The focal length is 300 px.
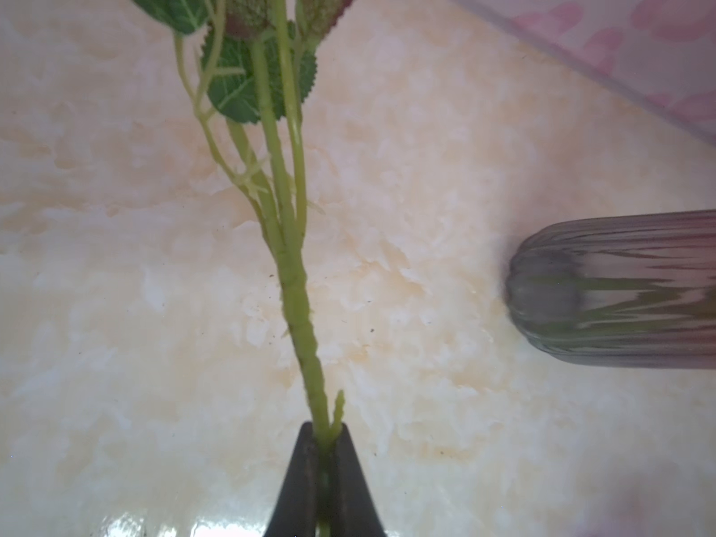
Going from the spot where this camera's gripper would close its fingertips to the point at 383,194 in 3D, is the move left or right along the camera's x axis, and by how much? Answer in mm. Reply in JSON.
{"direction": "right", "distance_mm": 31}

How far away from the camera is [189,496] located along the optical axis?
16.8 centimetres

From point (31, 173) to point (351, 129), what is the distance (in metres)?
0.20

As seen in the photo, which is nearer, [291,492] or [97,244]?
[291,492]

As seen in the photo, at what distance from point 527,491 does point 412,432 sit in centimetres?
11.3

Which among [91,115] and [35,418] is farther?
[91,115]

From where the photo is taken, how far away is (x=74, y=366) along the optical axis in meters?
0.15

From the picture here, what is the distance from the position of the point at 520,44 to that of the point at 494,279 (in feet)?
0.70

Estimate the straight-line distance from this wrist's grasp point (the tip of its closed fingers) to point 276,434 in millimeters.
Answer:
116

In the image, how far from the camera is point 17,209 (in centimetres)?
14.8

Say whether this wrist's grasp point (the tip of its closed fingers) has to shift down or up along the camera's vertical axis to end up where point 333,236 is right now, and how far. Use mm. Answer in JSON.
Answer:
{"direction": "up", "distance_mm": 72}

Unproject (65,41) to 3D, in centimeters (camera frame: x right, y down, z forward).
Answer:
(-18.1, -13.2, 16.4)

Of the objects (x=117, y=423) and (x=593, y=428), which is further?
(x=593, y=428)

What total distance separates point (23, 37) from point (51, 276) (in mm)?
136

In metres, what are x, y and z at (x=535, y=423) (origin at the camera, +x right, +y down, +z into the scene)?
(0.143, 0.119, 0.267)

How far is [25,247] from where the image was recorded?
0.485 ft

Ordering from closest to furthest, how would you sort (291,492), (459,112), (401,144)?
(291,492), (401,144), (459,112)

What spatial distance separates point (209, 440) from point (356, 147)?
21.3cm

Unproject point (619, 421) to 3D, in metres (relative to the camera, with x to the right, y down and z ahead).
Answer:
(0.231, 0.128, 0.301)

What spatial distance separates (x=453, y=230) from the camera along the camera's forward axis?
25.5 centimetres

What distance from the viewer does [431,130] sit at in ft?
0.84

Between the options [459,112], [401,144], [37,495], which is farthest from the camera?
[459,112]

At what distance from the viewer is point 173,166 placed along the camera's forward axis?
0.592ft

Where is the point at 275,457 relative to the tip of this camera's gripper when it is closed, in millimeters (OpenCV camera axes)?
(-41, 63, 95)

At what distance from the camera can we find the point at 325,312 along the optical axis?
0.21m

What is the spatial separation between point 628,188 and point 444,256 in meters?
0.23

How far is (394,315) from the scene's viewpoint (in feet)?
0.75
